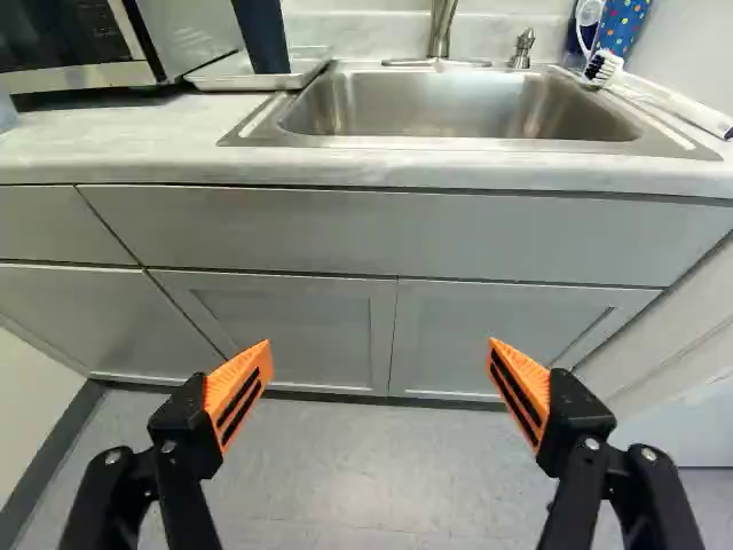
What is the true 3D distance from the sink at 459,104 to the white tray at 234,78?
It's about 48.5 cm.

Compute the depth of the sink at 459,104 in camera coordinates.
Its depth is about 64.9 cm.

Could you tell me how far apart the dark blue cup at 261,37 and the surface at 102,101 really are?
I'd say 32.9 cm.

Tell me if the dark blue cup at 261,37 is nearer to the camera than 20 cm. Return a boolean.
false

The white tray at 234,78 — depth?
Somewhere near 48.8 cm.

